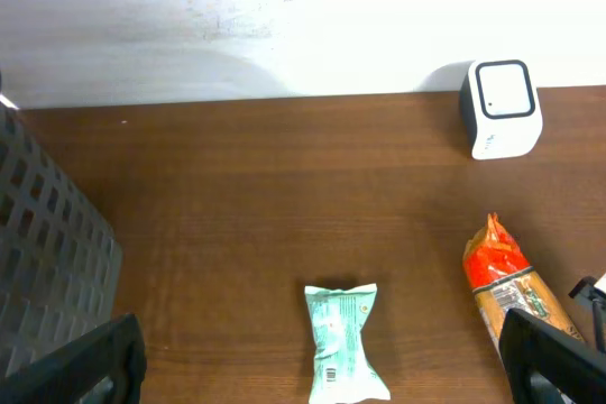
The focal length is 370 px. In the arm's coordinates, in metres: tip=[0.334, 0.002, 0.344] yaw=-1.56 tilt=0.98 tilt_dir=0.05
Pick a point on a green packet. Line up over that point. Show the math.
Green packet: at (347, 380)
Going straight down, the gripper lands at: (341, 394)
Offset right in the picture ≈ 0.006 m
Offset up in the picture ≈ 0.012 m
Picture right, in the arm's axes = (cos(yaw), sin(yaw)) = (cos(-1.56), sin(-1.56)) = (0.011, -1.000)
Picture up, in the arm's axes = (-sin(yaw), cos(yaw)) = (1.000, 0.011)
Move = offset right * picture right + offset up * picture up = 0.006 * (0.011, -1.000) + 0.012 * (1.000, 0.011) = (0.012, -0.006) m
Goal = tip + move = (0.334, 0.002) + (0.012, -0.006) = (0.346, -0.004) m
Distance to move = sqrt(0.012^2 + (-0.006)^2) = 0.013 m
Lined up before the move (within 0.02 m)? 0.013 < 0.02, so yes
